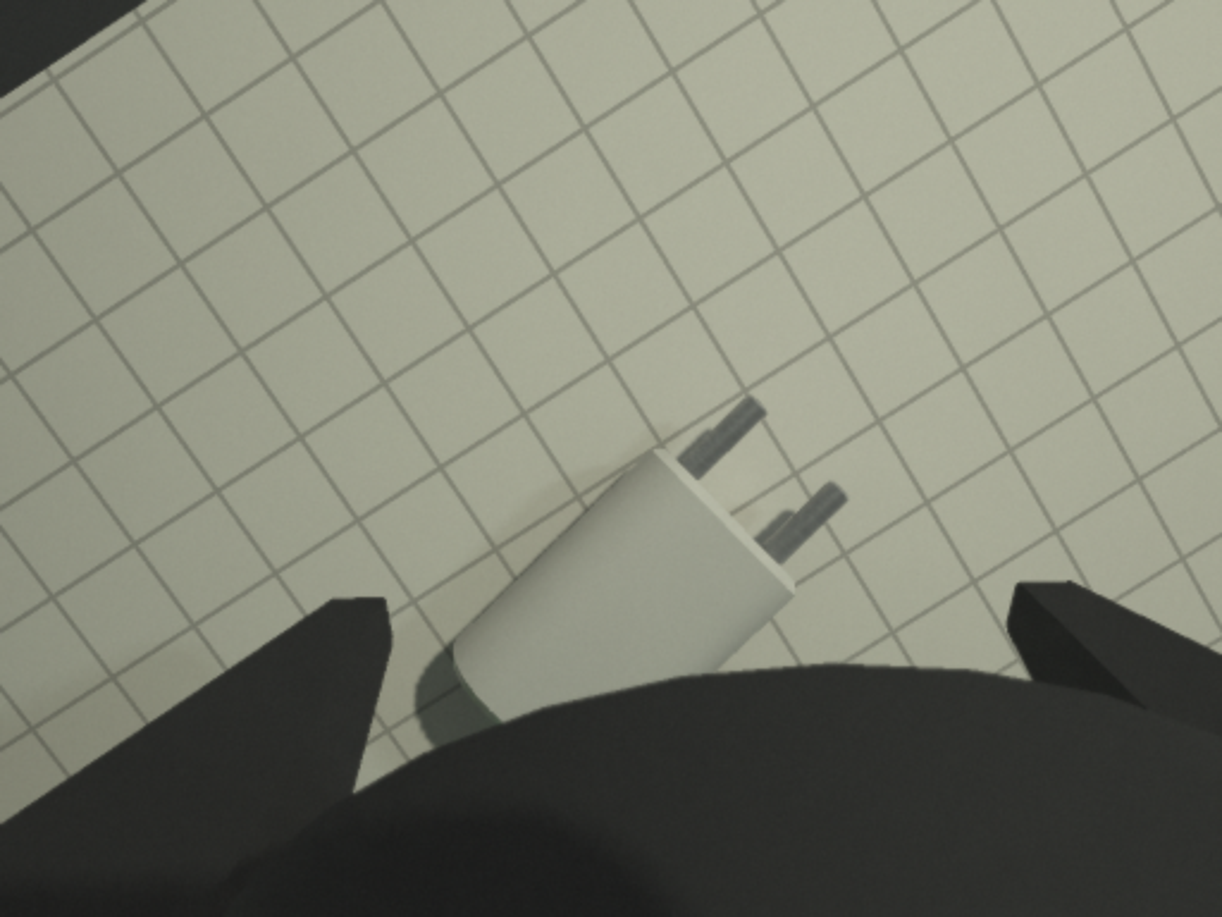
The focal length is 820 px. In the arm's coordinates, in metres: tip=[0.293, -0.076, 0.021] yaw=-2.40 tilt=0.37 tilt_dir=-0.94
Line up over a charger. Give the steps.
Charger: at (638, 588)
Going straight down, the gripper lands at: (689, 592)
Error right in the image ≈ -0.008 m
Error up in the image ≈ 0.000 m
Image right, in the arm's axes = (cos(yaw), sin(yaw)) = (cos(-2.40), sin(-2.40)) = (-0.737, -0.675)
Image up, in the arm's axes = (-sin(yaw), cos(yaw)) = (0.675, -0.737)
Move = error right * image right + error up * image up = -0.008 * (-0.737, -0.675) + 0.000 * (0.675, -0.737) = (0.006, 0.005) m
Goal = tip + move = (0.293, -0.076) + (0.006, 0.005) = (0.299, -0.071) m
Distance to move = sqrt(0.006^2 + 0.005^2) = 0.008 m
Lined up to begin with (within 0.02 m)? 0.008 < 0.02, so yes
